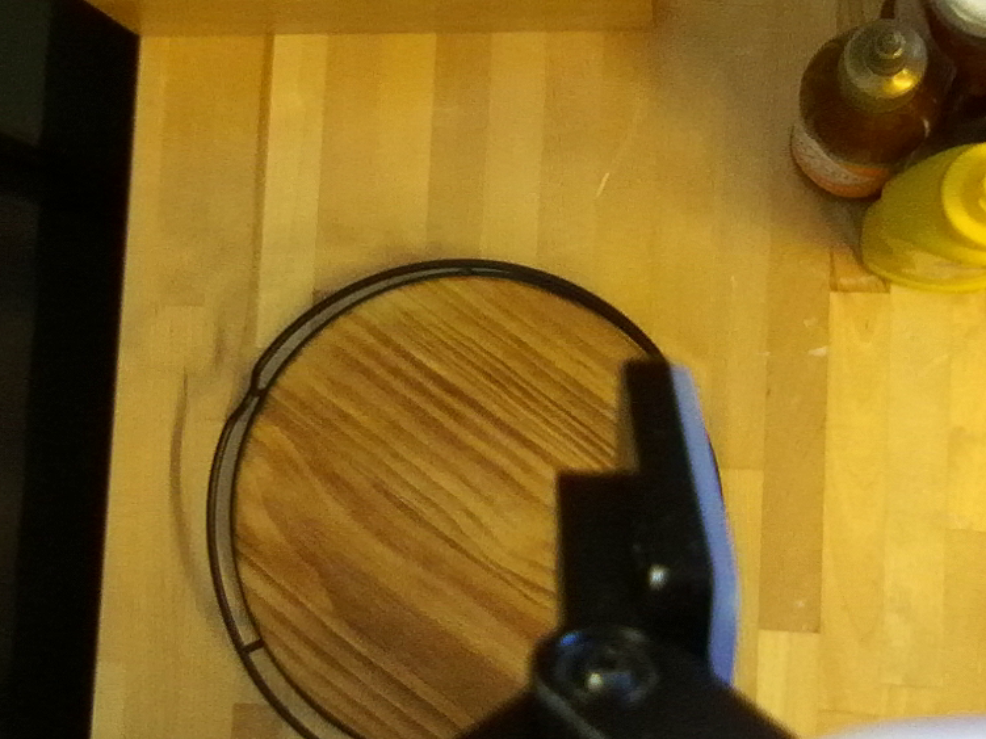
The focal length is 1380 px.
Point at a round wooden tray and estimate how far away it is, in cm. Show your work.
Pixel: (432, 397)
Edge pixels: (301, 731), (500, 263)
Span in the image = sqrt((500 - 301)^2 + (731 - 263)^2) = 509 px
Physical span ≈ 24.1 cm
Depth = focal length * physical span / span in the image = 1380 * 24.1 / 509 = 65.3 cm
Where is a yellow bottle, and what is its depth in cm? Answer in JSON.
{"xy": [966, 214], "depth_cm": 51.7}
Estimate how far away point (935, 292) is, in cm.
61.9
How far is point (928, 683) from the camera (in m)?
0.635
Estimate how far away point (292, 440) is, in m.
0.662
